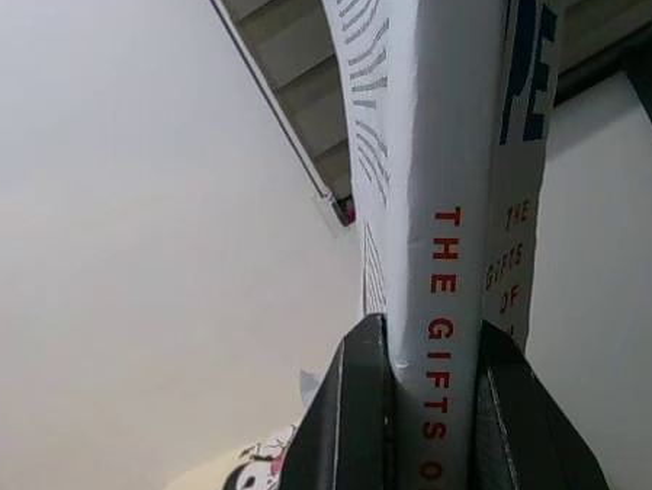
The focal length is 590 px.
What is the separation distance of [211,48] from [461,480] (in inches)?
36.49

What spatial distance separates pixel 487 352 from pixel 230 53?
910 mm

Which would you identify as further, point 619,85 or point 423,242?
point 619,85

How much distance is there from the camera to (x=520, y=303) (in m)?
0.141

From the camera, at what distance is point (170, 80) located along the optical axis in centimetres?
94.1

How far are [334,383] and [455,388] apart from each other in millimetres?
17

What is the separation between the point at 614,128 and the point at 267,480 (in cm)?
75.7

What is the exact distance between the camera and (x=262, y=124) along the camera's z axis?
93.4 centimetres

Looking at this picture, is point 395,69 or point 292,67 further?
point 292,67

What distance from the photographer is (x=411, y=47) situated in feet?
0.235

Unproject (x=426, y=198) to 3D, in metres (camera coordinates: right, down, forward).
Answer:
(0.013, -0.006, 0.074)

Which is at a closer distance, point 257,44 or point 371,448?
point 371,448

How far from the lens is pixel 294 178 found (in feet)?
3.088

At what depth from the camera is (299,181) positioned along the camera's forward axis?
3.087 ft

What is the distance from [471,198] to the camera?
0.074 meters

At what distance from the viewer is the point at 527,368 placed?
80 millimetres

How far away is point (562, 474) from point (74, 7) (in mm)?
1044

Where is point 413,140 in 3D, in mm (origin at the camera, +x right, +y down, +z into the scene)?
(11, -13, 74)

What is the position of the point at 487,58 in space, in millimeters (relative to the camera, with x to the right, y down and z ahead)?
(20, -23, 71)

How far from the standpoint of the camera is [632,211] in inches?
34.67

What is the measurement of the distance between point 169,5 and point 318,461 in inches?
38.05
